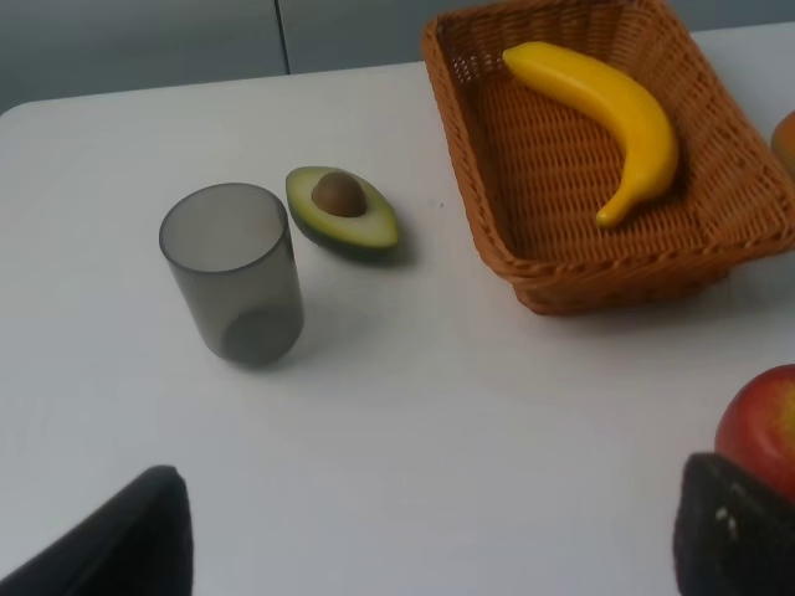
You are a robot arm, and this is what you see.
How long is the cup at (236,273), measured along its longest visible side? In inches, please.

About 4.4 in

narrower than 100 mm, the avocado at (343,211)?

Yes

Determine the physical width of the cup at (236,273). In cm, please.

About 6.7 cm

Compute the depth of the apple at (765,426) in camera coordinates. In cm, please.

About 36.5 cm

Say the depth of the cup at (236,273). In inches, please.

About 15.6 in

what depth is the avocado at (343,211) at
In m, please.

About 0.509 m

